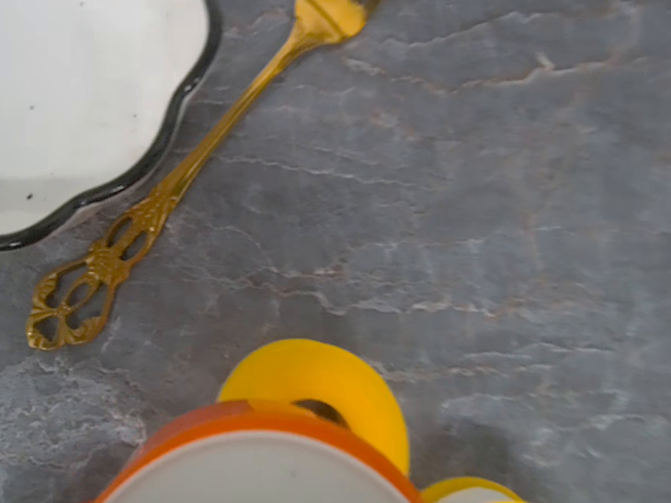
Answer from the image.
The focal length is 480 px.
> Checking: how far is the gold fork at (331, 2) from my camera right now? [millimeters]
179 millimeters
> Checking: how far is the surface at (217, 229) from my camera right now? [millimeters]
164 millimeters
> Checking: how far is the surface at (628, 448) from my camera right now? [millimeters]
188 millimeters
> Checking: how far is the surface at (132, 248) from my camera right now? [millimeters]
156 millimeters
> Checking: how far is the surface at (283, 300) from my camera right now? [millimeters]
166 millimeters
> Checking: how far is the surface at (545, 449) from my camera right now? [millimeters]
181 millimeters
